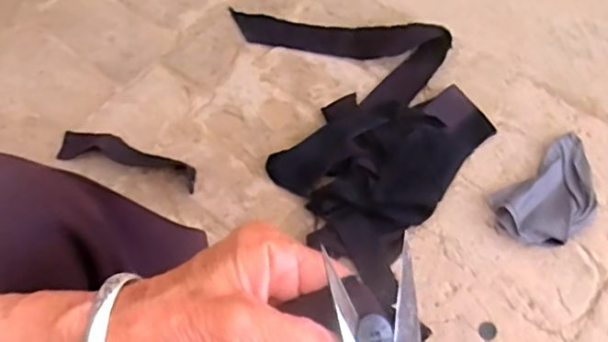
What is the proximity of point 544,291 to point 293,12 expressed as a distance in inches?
23.57

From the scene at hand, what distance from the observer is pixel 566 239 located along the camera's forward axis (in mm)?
756

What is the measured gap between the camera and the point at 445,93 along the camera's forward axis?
0.860 meters

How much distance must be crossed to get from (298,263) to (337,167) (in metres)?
0.550

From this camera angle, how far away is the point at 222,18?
999 mm

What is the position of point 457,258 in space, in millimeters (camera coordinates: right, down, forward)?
(204, 116, 770)

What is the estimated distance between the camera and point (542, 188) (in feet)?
2.565

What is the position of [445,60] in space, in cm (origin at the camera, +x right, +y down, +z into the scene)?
(22.2, -17.3, 91.2)

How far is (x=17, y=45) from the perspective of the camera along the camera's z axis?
38.92 inches

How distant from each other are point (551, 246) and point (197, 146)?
0.516m

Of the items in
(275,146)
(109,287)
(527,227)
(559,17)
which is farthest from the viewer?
(559,17)

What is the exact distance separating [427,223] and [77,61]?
2.059 ft

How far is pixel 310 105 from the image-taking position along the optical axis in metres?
0.900

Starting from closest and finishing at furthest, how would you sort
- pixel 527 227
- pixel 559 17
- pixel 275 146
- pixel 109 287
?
pixel 109 287, pixel 527 227, pixel 275 146, pixel 559 17

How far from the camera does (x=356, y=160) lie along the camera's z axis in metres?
0.796

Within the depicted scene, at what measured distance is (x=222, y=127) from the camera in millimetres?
888

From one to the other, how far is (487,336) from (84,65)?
29.36 inches

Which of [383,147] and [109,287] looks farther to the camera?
[383,147]

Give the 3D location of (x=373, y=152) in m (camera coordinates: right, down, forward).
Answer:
(0.095, -0.026, 0.800)

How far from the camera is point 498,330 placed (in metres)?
0.722

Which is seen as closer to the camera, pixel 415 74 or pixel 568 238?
pixel 568 238

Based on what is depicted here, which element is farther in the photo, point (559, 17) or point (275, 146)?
point (559, 17)

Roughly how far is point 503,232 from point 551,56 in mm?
339
